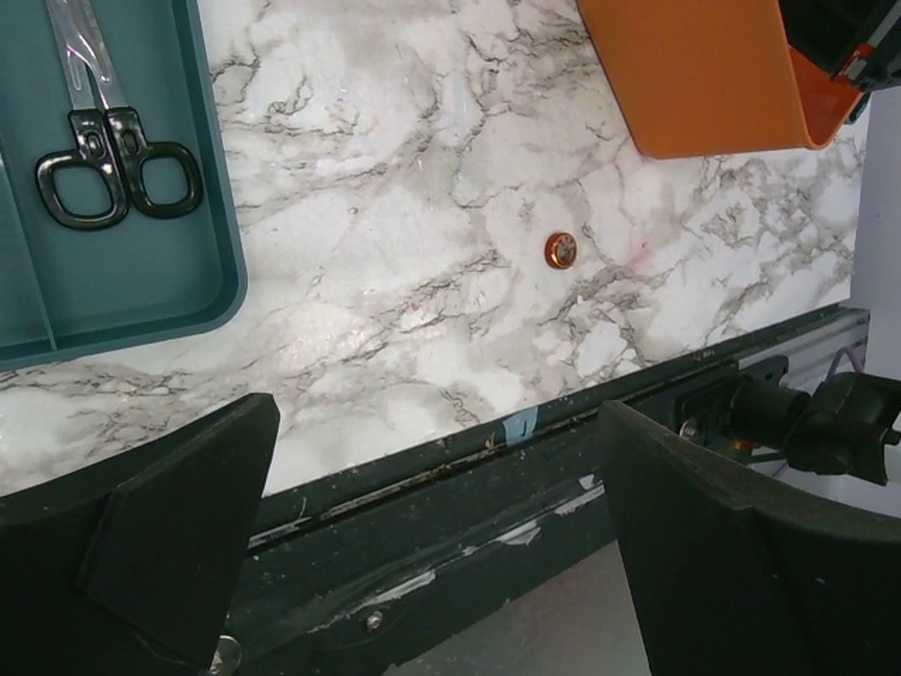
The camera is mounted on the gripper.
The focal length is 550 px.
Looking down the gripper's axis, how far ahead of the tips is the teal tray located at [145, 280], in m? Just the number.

0.102

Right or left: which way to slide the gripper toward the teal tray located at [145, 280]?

left

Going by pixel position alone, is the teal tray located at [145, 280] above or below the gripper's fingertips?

above

